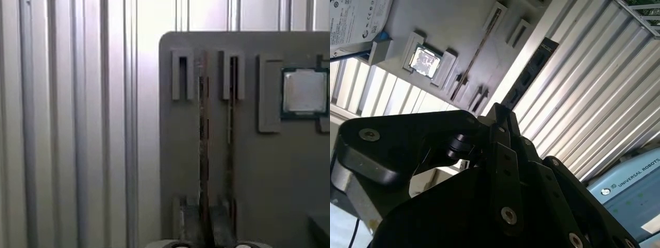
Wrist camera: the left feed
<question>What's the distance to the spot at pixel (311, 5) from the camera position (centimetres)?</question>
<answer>about 31.7cm</answer>
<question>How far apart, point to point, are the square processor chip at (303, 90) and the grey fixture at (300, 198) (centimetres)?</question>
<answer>about 8.5cm</answer>
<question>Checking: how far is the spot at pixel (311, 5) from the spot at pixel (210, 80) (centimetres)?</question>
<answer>about 9.8cm</answer>
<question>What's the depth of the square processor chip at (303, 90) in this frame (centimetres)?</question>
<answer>about 30.4cm</answer>
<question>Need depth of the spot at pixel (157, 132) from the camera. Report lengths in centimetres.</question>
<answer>about 32.5cm</answer>
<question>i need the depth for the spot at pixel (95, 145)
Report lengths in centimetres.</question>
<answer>about 32.8cm</answer>
